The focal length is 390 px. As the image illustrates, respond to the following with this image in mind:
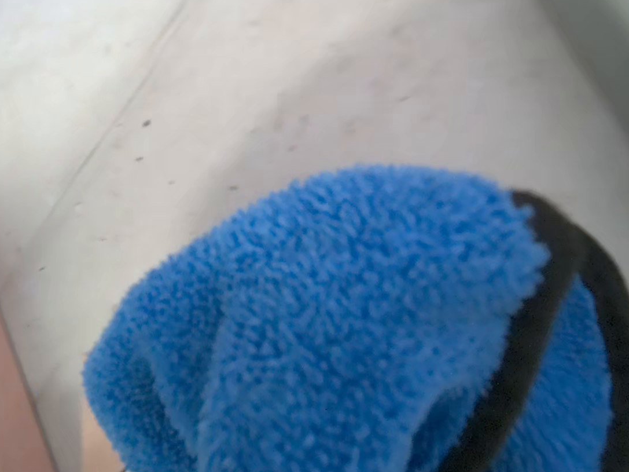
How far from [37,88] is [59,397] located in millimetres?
130

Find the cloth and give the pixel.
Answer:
(345,330)

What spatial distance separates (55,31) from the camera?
0.170m

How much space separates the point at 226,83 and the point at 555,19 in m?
0.100

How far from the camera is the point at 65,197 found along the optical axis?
16.6cm

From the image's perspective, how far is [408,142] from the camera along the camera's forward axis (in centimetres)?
12.1

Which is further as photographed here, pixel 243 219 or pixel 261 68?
pixel 261 68

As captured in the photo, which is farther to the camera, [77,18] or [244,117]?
[77,18]

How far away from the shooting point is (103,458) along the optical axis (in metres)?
0.152

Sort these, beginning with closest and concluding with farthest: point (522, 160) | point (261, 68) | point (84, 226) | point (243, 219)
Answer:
point (243, 219) → point (522, 160) → point (261, 68) → point (84, 226)

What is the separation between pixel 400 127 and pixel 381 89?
1.3cm

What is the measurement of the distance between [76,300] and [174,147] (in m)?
0.077

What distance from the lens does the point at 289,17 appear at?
0.440 feet

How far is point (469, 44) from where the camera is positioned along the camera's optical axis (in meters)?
0.117

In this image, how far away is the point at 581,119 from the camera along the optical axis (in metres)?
0.107

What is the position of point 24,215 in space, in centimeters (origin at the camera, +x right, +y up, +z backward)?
(-13.6, 0.9, -17.4)

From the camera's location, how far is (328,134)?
0.422ft

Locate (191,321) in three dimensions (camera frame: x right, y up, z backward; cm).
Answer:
(-2.3, -1.5, -7.2)
